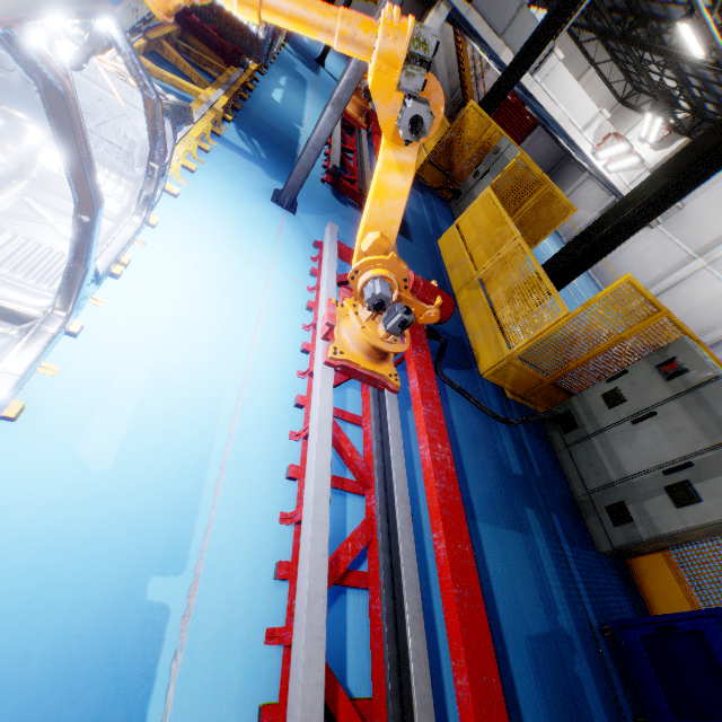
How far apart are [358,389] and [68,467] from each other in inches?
93.4

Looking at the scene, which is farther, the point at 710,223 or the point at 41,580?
the point at 710,223

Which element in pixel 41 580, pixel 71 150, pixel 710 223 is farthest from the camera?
pixel 710 223

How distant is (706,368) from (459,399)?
2920 millimetres

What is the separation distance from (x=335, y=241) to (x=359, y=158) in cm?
394

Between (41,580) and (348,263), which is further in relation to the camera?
(348,263)

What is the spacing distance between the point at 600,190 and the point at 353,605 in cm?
3162

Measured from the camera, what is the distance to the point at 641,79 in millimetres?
24094

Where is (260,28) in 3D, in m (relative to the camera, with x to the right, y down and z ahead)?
(-1.51, -4.97, 5.40)

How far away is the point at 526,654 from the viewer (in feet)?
9.95

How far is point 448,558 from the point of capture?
2.35 m

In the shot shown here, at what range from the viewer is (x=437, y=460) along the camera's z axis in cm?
285

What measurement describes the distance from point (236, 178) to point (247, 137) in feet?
4.75

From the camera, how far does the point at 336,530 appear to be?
8.80 ft

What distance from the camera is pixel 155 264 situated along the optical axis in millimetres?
3129

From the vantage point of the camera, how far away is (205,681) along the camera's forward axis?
1.80 m

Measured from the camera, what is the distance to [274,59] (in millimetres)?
9109

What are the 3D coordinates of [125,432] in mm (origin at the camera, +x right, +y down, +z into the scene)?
(-1457, 444, 2236)

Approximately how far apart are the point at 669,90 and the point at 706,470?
29.3 m

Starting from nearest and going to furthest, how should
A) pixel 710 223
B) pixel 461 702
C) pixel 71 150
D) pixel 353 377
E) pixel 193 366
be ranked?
pixel 71 150 → pixel 461 702 → pixel 193 366 → pixel 353 377 → pixel 710 223

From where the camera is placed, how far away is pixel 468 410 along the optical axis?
15.7 feet

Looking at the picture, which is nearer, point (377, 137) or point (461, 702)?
point (461, 702)

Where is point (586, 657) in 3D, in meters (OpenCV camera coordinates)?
(2.13, 2.81, 3.42)
